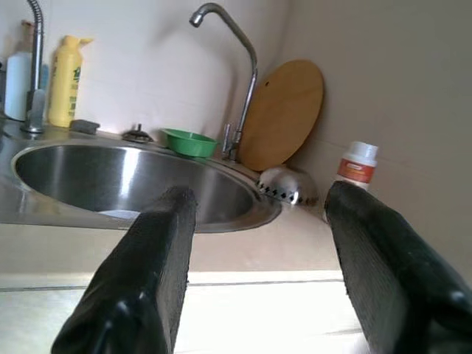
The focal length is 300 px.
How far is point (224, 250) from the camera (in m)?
0.290
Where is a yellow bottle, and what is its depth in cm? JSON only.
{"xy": [66, 80], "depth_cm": 60.0}
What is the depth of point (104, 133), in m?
0.686
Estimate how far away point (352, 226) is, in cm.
8.2
